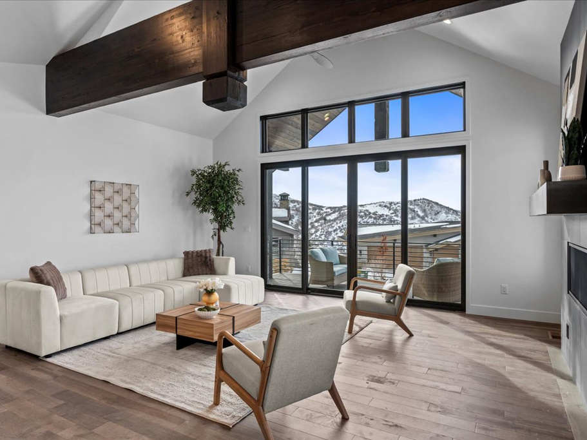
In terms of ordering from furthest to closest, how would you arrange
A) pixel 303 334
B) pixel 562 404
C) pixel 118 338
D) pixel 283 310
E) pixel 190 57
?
pixel 283 310
pixel 118 338
pixel 190 57
pixel 562 404
pixel 303 334

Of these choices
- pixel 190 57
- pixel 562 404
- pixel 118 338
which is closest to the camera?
pixel 562 404

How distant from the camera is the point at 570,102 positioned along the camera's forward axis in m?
2.89

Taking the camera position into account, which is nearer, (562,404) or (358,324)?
(562,404)

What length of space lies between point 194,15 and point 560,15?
10.7 feet

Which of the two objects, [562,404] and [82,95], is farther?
[82,95]

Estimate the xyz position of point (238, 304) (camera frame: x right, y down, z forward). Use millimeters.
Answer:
(-631, 962, 4274)

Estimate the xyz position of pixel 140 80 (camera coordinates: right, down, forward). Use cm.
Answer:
(-153, -140, 375)

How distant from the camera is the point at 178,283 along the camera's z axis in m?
5.19

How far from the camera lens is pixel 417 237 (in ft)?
18.2

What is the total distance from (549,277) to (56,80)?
658 centimetres

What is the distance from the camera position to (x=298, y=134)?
667 centimetres

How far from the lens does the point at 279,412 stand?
257 cm

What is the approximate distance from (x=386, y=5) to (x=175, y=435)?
121 inches

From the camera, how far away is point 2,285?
12.8 ft

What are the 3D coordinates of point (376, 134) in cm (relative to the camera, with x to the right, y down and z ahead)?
(132, -135, 594)

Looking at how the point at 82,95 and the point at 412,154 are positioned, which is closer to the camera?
the point at 82,95

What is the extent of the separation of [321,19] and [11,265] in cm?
440

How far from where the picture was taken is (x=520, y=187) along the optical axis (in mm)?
4841

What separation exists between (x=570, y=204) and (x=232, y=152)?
589cm

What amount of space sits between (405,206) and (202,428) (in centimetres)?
425

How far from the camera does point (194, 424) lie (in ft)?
7.92

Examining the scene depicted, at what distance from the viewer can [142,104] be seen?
566 cm
